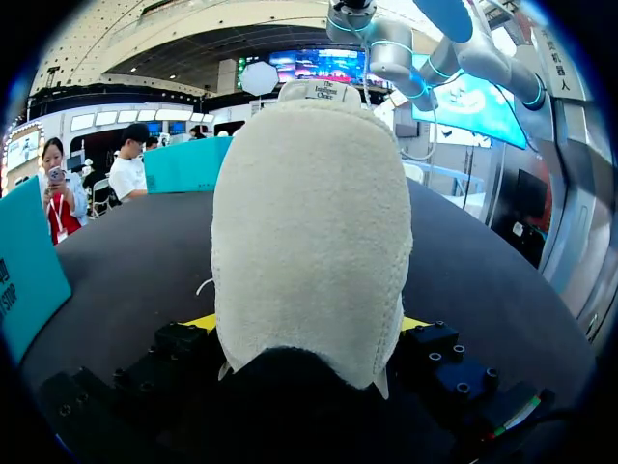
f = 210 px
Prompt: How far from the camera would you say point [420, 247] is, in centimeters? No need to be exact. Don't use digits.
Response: twenty-four centimetres

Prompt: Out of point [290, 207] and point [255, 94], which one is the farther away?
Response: point [255, 94]

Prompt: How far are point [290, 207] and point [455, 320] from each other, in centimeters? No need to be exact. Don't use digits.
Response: seventeen centimetres

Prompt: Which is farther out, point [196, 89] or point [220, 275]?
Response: point [196, 89]

